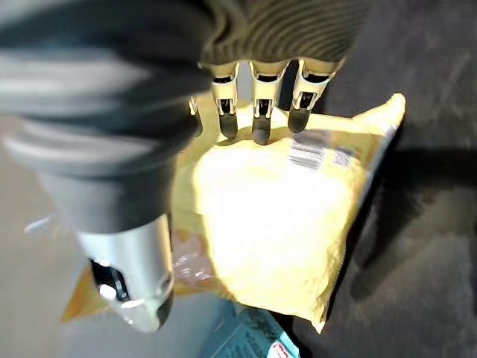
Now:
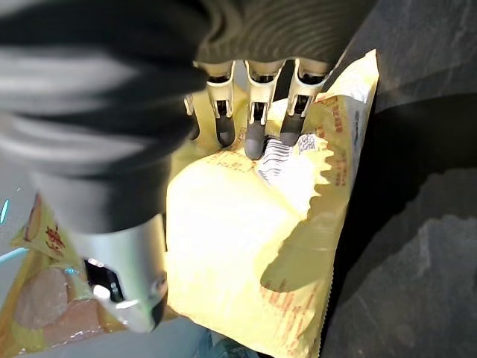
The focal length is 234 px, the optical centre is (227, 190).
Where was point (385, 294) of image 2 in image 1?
[385, 274]
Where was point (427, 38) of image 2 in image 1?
[426, 99]
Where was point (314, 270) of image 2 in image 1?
[337, 255]
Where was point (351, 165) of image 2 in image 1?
[367, 183]
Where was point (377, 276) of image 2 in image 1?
[380, 261]
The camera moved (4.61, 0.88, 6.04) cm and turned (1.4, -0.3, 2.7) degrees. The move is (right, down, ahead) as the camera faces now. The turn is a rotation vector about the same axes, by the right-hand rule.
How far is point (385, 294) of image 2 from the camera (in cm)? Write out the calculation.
Same point in image 1: (385, 274)
Lens distortion: small
Without the rotation = (385, 274) rotated by (-1.4, 0.3, -2.7) degrees = (392, 273)
Disparity in y = 273 − 294 = -21 px
Pixels from centre = 273 − 190 = 83 px
Depth = (focal length × move down − pixels from centre × move ahead) / disparity = (234 × 0.88 − 83 × 6.04) / (-21) = (205.92 − 501.32) / (-21) = -295.4 / (-21) = 14.1 cm
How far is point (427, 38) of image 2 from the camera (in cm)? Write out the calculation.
Same point in image 1: (426, 99)
Lens distortion: small
Without the rotation = (426, 99) rotated by (-1.4, 0.3, -2.7) degrees = (422, 96)
Disparity in y = 96 − 38 = 58 px
Pixels from centre = 96 − 190 = -94 px
Depth = (focal length × move down − pixels from centre × move ahead) / disparity = (234 × 0.88 − (-94) × 6.04) / 58 = (205.92 − (-567.76)) / 58 = 773.68 / 58 = 13.3 cm
